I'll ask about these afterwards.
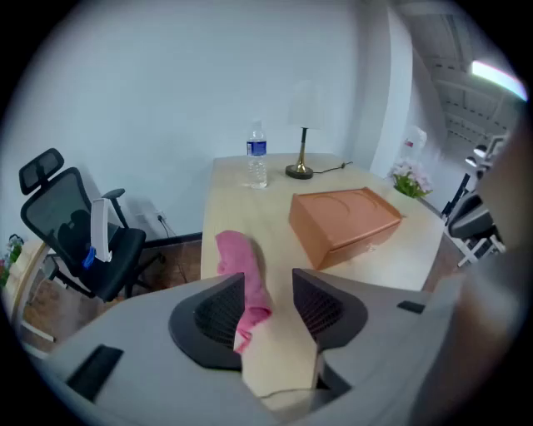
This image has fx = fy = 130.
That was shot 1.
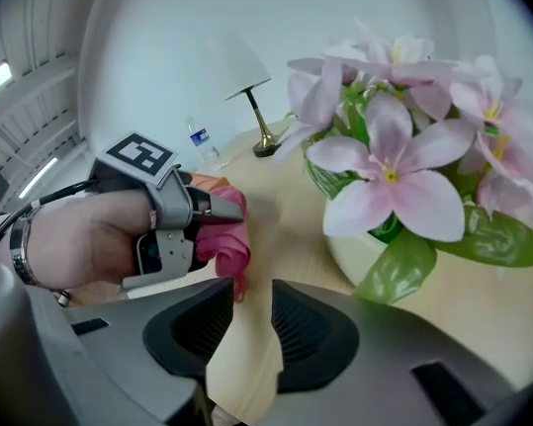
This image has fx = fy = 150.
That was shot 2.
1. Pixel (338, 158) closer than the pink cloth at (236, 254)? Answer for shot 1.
No.
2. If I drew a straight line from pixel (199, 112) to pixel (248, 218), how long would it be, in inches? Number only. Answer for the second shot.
41.7
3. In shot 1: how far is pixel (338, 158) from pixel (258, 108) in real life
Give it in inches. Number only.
28.3
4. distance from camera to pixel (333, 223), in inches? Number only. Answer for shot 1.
8.1
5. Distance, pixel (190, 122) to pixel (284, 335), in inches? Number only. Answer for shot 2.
23.5
